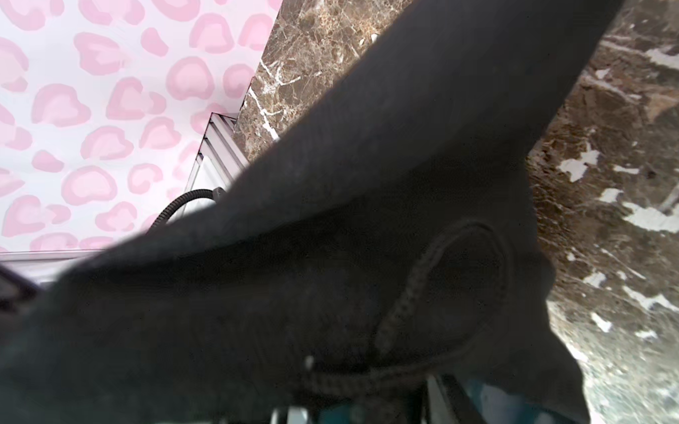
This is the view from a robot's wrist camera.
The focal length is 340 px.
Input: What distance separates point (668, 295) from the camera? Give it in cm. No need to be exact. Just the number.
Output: 18
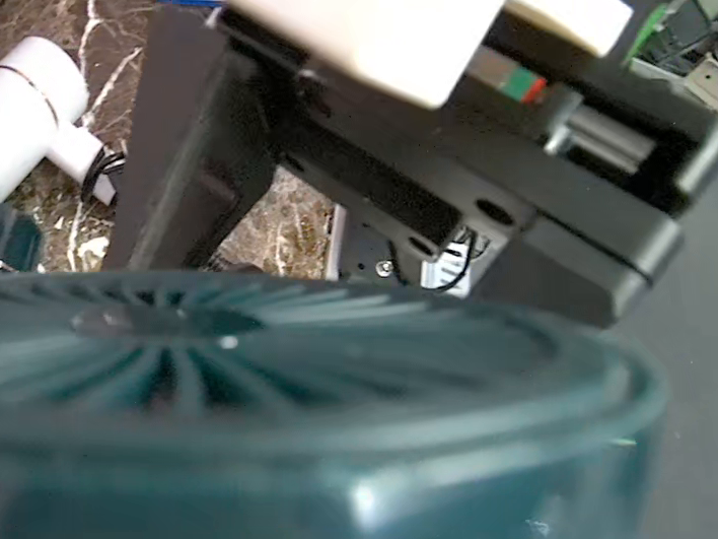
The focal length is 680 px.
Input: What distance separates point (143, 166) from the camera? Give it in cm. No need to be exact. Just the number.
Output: 14
